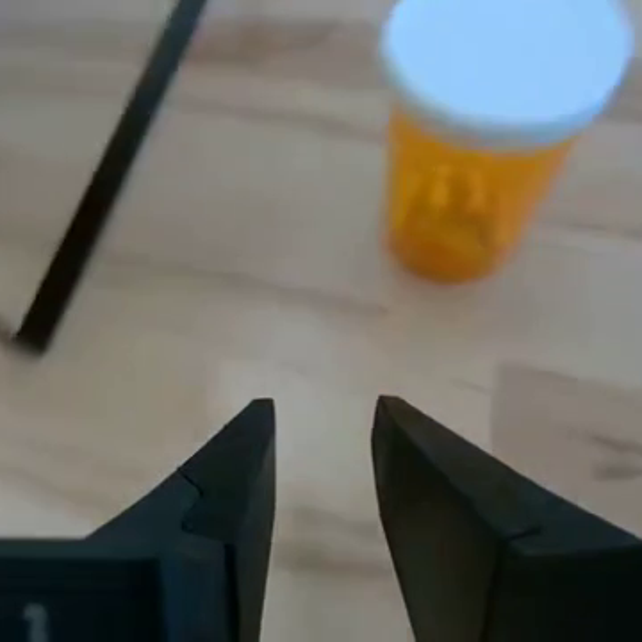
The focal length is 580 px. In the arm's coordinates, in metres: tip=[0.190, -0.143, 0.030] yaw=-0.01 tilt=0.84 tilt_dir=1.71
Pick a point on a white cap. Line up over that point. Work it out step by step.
White cap: at (503, 68)
Spot straight below the gripper: (342, 473)
Gap right in the image ≈ 0.037 m
Gap up in the image ≈ 0.058 m
Image right, in the arm's axes = (cos(yaw), sin(yaw)) = (cos(-0.01), sin(-0.01)) = (1.000, -0.010)
Image up, in the arm's axes = (-sin(yaw), cos(yaw)) = (0.010, 1.000)
Move = gap right · image right + gap up · image up = 0.037 · (1.000, -0.010) + 0.058 · (0.010, 1.000) = (0.038, 0.058) m
Goal = tip + move = (0.190, -0.143) + (0.038, 0.058) = (0.228, -0.085) m
Distance to move = √(0.038² + 0.058²) = 0.069 m
Already lined up (within 0.02 m)? 0.069 ≥ 0.02, so no
